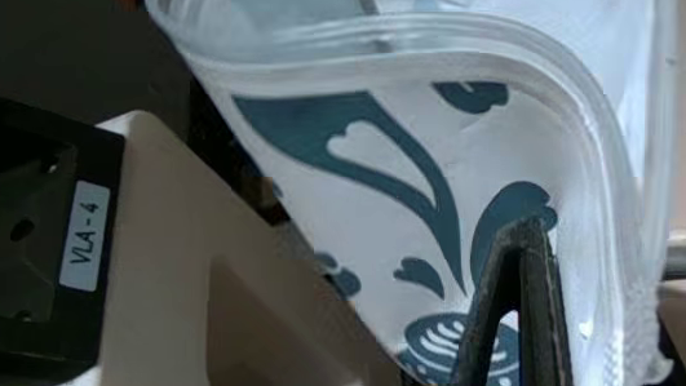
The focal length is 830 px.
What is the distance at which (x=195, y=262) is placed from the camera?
12.75 inches

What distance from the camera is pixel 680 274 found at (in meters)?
0.316

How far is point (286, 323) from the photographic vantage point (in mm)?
386

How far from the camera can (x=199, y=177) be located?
349mm

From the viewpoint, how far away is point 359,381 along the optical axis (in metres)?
0.437

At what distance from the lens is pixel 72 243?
27.3cm

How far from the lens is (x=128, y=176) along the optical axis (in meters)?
0.303

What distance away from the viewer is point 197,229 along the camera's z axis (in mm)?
333

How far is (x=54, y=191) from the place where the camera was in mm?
284
